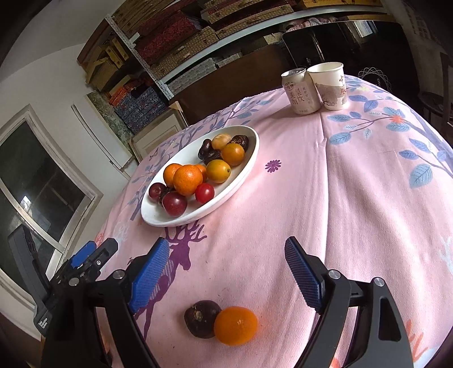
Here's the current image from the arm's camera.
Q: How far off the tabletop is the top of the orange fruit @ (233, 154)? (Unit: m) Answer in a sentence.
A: Measured up from the tabletop, the highest point of the orange fruit @ (233, 154) is at 0.041 m.
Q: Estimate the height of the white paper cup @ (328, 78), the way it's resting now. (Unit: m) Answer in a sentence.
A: As it sits, the white paper cup @ (328, 78) is 0.082 m tall.
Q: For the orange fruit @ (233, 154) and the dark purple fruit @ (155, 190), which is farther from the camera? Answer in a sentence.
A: Between the orange fruit @ (233, 154) and the dark purple fruit @ (155, 190), the one lying at greater depth is the dark purple fruit.
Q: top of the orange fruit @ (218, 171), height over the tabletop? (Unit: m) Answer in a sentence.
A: Measured up from the tabletop, the highest point of the orange fruit @ (218, 171) is at 0.042 m.
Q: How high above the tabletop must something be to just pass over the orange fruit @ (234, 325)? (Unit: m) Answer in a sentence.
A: The top of the orange fruit @ (234, 325) is 0.031 m above the tabletop.
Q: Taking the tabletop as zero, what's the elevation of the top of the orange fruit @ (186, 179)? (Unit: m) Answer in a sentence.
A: Measured up from the tabletop, the highest point of the orange fruit @ (186, 179) is at 0.067 m.
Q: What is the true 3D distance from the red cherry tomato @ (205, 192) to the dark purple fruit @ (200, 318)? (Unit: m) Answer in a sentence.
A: The dark purple fruit @ (200, 318) lies at a distance from the red cherry tomato @ (205, 192) of about 0.164 m.
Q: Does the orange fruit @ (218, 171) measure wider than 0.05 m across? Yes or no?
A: no
